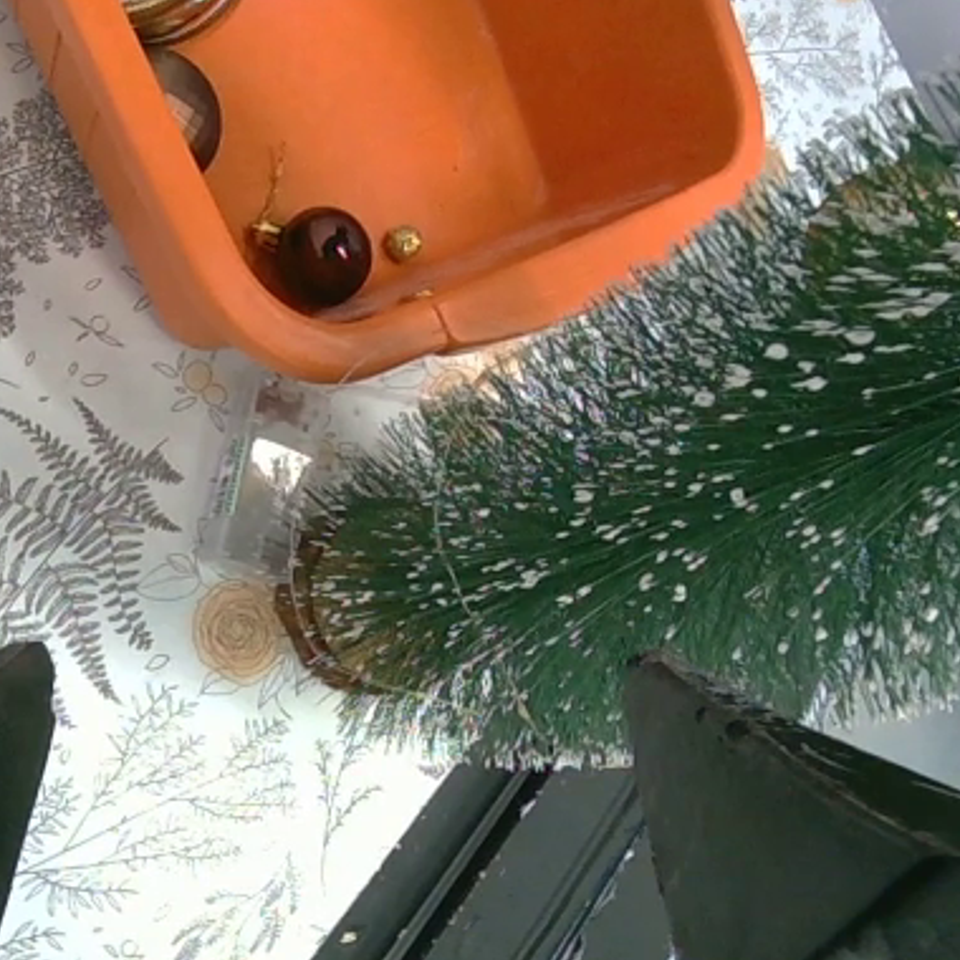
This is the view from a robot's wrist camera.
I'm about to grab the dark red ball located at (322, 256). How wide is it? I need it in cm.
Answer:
Approximately 3.6 centimeters.
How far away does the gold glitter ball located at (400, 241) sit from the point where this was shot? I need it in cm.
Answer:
42.1 centimeters from the camera.
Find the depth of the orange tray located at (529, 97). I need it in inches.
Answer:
That's 18.2 inches.
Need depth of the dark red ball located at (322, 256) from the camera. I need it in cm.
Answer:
The dark red ball located at (322, 256) sits about 37.2 centimeters away.
